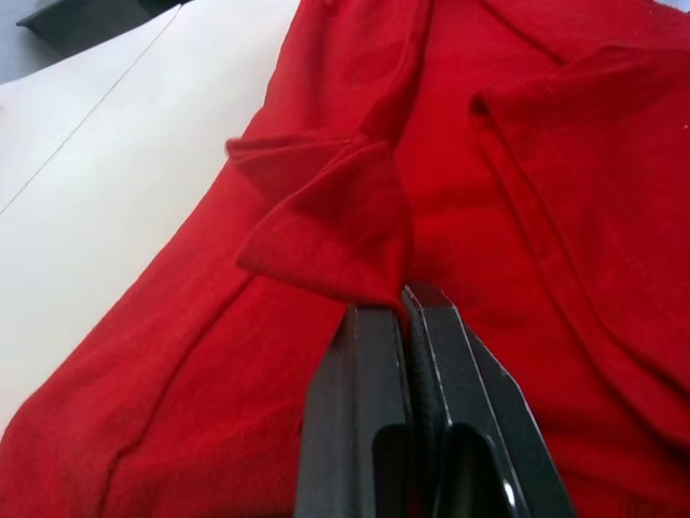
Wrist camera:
1. What's the camera's distance to the spot at pixel (x=152, y=45) (meters)?
About 0.465 meters
2. Depth estimate for the spot at pixel (x=47, y=476), please. (Unit: meters)
About 0.109 meters
3. Need depth of the spot at pixel (x=541, y=337) from the camera. (Unit: meters)
About 0.096 meters
